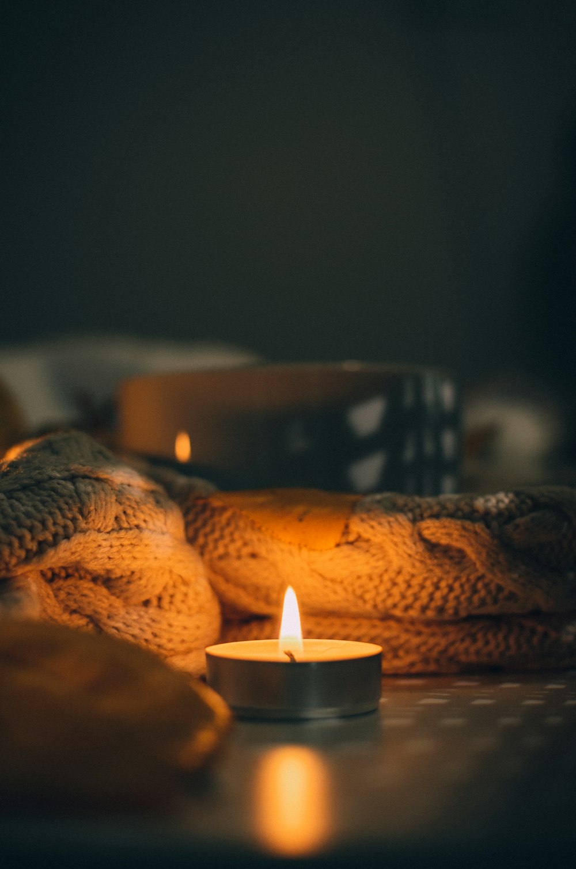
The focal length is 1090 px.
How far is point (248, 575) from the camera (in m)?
0.294
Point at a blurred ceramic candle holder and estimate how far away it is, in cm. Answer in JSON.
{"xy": [301, 427], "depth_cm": 32.9}
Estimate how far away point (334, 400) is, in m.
0.330
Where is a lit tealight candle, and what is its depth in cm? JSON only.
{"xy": [295, 674], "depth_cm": 24.2}
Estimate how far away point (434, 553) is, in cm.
28.5
